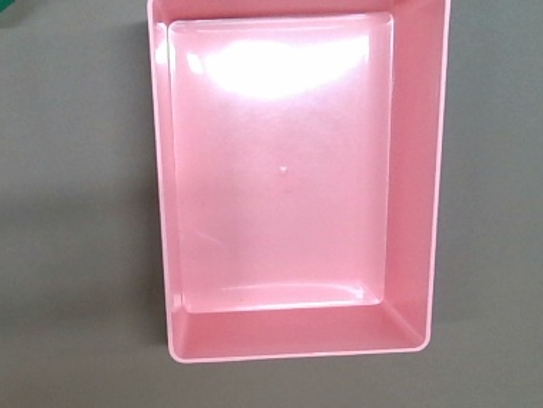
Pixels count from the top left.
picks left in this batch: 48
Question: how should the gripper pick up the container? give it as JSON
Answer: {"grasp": "pinch one of the side walls at the rim, one finger inside and one outside", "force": "gentle, the walls look thin", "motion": "lift slowly and keep it level"}

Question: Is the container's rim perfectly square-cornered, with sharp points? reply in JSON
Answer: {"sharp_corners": false, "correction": "the visible corners of the rim are rounded"}

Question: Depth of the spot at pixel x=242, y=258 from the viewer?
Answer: 0.588 m.

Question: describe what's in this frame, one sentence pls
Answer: An empty pink plastic container sits on a plain grey surface, with a bit of something green just visible in the top left corner.

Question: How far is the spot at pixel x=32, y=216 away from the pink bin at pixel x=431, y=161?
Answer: 0.392 m.

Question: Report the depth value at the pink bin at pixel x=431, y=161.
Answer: 0.503 m.

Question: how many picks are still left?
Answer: 48 picks

